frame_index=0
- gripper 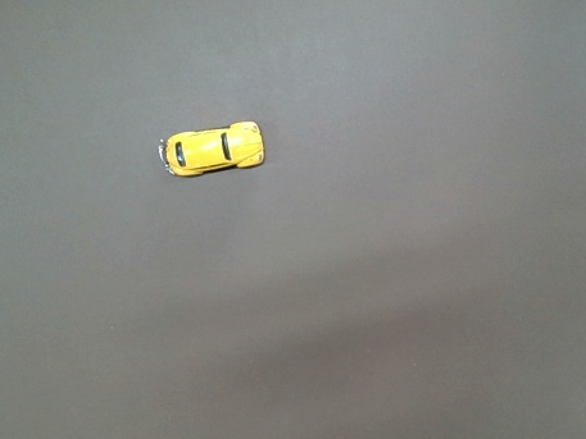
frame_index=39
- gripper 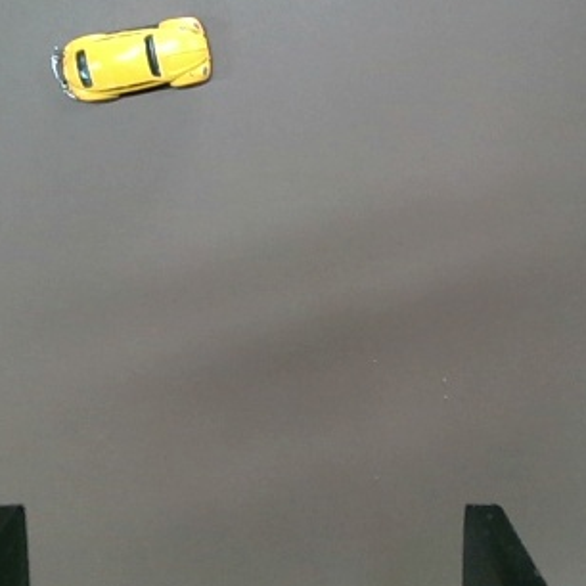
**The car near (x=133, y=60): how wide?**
42 millimeters

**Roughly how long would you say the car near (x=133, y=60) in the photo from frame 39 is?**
114 millimeters

